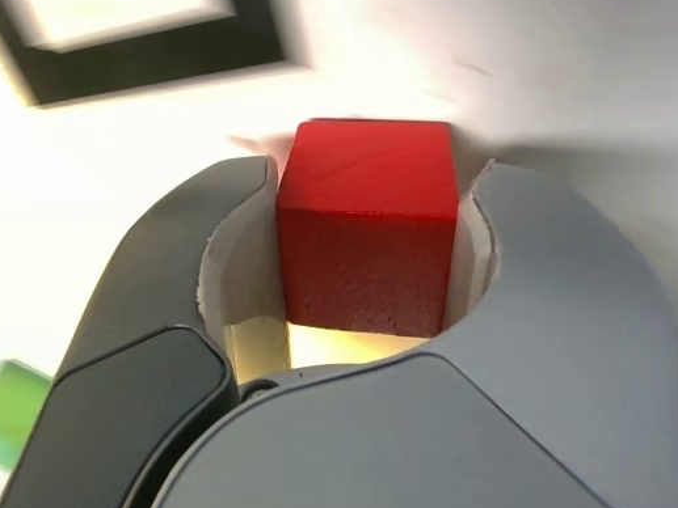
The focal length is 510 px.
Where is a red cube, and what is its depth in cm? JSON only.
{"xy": [366, 237], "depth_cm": 11.1}
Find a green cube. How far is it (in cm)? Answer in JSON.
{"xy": [0, 414], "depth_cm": 27.2}
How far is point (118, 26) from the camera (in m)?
0.14
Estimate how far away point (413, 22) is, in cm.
12.4
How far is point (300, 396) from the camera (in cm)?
6.0
